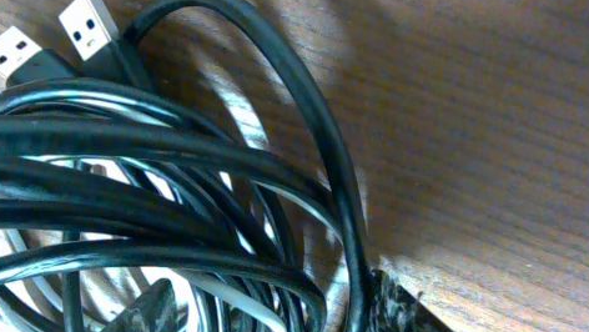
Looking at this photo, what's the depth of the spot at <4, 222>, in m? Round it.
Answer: About 0.06 m.
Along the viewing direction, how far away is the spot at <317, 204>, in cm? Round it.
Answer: Roughly 9 cm from the viewpoint.
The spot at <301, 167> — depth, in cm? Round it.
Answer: Depth: 10 cm.
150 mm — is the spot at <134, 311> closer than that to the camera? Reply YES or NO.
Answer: YES
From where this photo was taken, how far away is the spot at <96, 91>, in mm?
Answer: The camera is 85 mm from the spot at <96, 91>.
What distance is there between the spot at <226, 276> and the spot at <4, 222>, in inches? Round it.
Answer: The distance is about 2 in.
